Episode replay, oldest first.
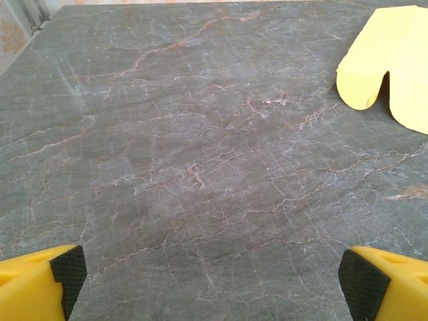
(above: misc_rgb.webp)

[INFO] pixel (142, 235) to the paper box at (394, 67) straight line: 238 mm
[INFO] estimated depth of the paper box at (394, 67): 216 mm
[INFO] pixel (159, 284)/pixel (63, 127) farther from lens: pixel (63, 127)
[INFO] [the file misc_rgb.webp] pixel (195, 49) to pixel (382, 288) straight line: 290 mm
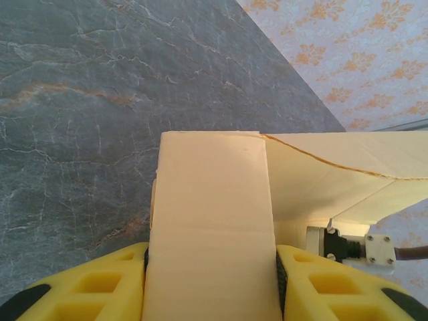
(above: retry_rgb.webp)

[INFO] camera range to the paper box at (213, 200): 86 mm
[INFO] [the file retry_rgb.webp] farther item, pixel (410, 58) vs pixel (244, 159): pixel (410, 58)
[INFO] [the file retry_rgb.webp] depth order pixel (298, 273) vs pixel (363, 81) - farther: pixel (363, 81)
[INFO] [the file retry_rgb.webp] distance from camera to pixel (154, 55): 249 mm
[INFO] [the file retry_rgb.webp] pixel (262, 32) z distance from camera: 432 mm
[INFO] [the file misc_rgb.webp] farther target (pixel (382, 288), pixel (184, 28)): pixel (184, 28)
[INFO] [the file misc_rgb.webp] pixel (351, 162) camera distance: 197 mm
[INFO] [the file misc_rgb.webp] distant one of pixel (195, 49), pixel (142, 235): pixel (195, 49)
